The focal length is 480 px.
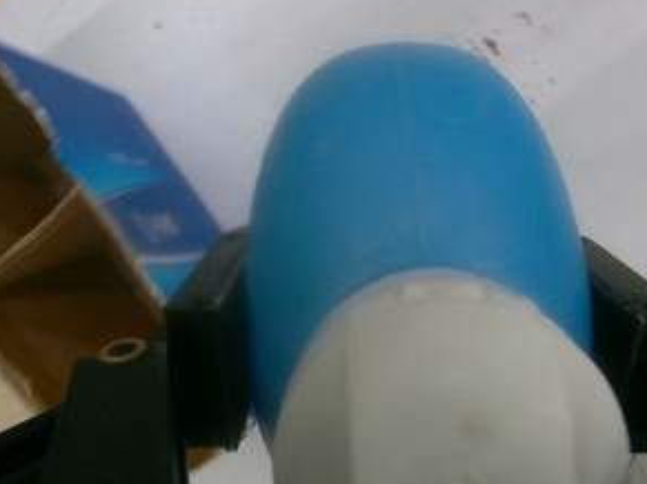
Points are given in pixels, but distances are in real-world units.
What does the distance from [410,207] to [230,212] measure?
0.344 metres

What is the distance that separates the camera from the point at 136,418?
0.063 metres

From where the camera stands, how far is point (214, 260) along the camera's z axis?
0.096m

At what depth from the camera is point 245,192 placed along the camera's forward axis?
406 millimetres

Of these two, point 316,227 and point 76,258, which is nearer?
point 316,227

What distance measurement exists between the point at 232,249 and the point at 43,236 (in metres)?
0.205

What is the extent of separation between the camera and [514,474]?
5.0cm

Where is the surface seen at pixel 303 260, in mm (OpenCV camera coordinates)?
(-3, 3, 79)

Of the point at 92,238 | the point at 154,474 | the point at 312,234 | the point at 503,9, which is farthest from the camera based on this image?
the point at 503,9

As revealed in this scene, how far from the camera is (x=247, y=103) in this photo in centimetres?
39.7

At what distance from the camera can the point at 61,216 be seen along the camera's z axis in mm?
257

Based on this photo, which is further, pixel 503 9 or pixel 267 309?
pixel 503 9

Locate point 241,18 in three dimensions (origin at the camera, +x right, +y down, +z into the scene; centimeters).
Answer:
(-6.5, -17.9, 38.9)

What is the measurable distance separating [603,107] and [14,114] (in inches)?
17.37

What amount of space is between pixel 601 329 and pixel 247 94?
0.358 metres

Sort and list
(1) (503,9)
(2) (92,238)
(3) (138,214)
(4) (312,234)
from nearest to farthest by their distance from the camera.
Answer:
(4) (312,234) → (3) (138,214) → (2) (92,238) → (1) (503,9)

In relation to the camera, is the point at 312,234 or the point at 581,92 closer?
the point at 312,234

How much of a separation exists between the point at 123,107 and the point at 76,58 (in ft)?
0.229

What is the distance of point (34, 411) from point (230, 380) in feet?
0.797

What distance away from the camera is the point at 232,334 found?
0.083m

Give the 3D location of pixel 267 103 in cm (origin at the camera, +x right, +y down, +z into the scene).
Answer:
(-4.5, -11.3, 39.5)

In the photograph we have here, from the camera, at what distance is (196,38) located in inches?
15.52

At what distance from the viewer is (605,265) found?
90 millimetres
